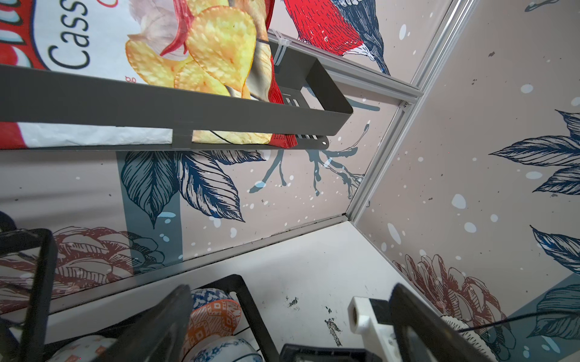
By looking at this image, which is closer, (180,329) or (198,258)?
(180,329)

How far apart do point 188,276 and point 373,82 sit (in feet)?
1.754

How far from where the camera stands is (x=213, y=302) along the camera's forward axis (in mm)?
274

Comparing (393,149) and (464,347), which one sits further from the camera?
(393,149)

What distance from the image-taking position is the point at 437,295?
22.49 inches

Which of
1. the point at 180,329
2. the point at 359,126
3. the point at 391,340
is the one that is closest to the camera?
the point at 180,329

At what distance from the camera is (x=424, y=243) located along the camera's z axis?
58.7 centimetres

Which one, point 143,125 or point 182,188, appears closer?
point 143,125

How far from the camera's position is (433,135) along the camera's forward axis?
1.794ft

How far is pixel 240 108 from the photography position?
176mm

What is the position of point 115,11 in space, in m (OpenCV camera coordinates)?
(-0.124, -0.111, 0.146)

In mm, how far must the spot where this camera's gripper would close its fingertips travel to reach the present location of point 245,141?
152

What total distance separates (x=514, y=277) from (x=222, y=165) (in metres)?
0.663

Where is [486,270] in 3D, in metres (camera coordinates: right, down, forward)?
(0.466, 0.207, 0.479)

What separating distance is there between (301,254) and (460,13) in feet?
2.161

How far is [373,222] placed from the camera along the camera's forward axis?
720 millimetres

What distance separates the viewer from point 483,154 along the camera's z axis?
0.466 metres

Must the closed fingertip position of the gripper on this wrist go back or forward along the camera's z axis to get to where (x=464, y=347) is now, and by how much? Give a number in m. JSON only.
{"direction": "back", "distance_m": 0.035}

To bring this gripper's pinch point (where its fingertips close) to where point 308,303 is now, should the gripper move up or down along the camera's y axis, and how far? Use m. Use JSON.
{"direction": "down", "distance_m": 0.204}

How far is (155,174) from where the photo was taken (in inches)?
13.43

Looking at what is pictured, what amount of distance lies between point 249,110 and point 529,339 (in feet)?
2.346

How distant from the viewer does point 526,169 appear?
414 mm

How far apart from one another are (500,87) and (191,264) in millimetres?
759

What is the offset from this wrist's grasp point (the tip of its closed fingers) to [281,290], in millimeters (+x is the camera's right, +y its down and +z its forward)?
(-16, 180, 348)

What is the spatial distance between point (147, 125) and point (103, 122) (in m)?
0.025

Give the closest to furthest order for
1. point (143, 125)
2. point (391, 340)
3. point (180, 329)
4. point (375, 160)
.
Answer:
1. point (180, 329)
2. point (143, 125)
3. point (391, 340)
4. point (375, 160)

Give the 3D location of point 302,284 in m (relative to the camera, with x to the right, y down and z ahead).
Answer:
(0.031, 0.231, 0.469)
